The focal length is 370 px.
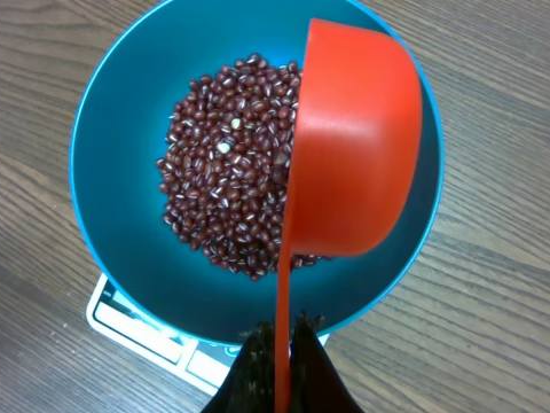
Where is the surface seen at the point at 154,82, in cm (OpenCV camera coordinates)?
(-6.5, -6.7, 20.3)

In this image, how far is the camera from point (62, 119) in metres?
0.285

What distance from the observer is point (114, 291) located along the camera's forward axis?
25.5 centimetres

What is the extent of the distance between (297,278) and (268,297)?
0.020m

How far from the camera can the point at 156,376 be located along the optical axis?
0.265 m

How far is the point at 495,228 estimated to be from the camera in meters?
0.249

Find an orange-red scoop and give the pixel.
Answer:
(358, 149)

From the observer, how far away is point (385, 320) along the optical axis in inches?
9.92

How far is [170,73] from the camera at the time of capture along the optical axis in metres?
0.207

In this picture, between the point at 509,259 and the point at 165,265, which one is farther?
the point at 509,259

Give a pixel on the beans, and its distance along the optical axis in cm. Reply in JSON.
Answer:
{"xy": [225, 172], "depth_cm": 21.1}

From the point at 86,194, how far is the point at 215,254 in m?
0.075

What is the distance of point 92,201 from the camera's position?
0.583 ft

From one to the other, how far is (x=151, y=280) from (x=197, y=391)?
4.81 inches

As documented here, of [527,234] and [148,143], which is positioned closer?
[148,143]

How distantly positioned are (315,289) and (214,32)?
14.7cm

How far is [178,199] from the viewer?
0.715 ft

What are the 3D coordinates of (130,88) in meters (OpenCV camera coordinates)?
(-0.074, -0.060, 0.192)

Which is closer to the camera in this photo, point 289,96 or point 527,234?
point 289,96
